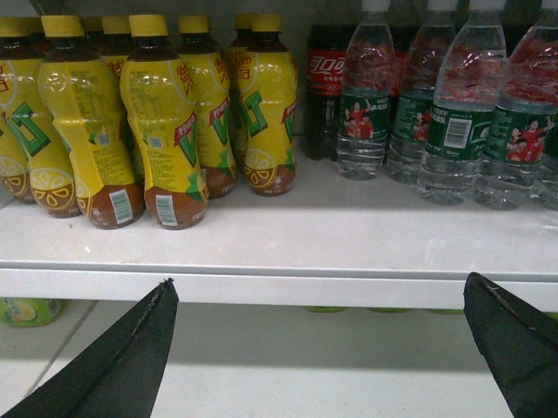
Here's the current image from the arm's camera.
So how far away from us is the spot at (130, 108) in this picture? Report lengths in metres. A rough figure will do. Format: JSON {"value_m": 0.32}
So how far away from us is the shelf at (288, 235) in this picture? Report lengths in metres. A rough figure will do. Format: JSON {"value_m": 0.38}
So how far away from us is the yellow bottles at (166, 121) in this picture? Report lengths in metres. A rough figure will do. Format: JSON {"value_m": 0.32}
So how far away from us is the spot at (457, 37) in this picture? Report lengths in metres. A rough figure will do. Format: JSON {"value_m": 0.36}
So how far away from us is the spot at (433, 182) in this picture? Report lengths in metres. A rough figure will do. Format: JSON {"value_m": 0.43}
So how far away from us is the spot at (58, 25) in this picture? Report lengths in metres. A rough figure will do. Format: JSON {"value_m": 0.30}
